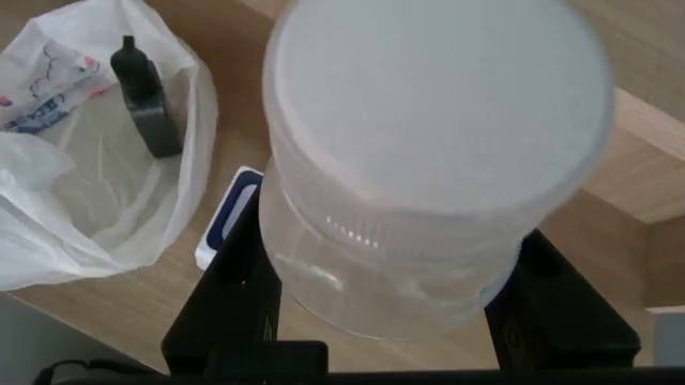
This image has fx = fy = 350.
Measured from the camera, the closer of pixel (x=591, y=246) and pixel (x=25, y=237) is pixel (x=25, y=237).
The camera sees pixel (x=125, y=200) at a depth of 40.0 cm.
Looking through the camera, pixel (x=123, y=174) is about 41.1 cm away.
In terms of distance to the camera, between pixel (x=49, y=286) and pixel (x=71, y=126) the larger belongs to pixel (x=71, y=126).
